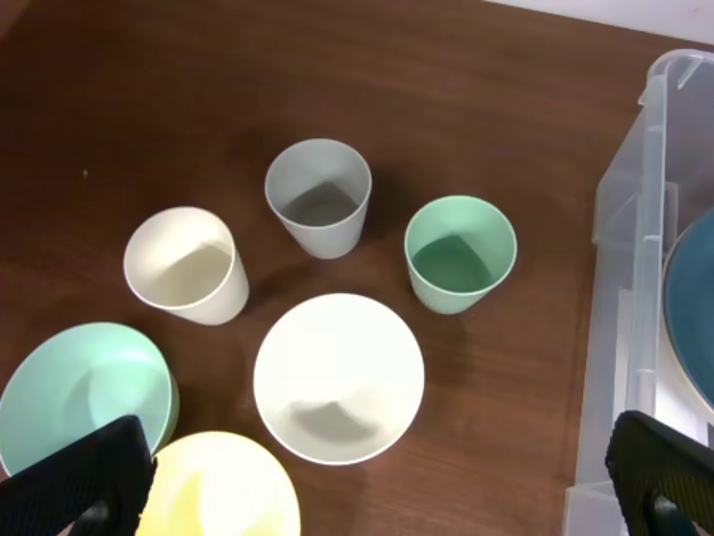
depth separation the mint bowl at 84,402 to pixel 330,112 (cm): 9.9
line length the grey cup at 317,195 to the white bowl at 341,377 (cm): 15.6
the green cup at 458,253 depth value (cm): 40.9
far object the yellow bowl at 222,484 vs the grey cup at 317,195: grey cup
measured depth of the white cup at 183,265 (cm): 39.3
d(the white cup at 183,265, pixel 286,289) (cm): 8.4
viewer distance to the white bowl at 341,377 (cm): 38.6
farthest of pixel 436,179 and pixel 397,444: pixel 436,179
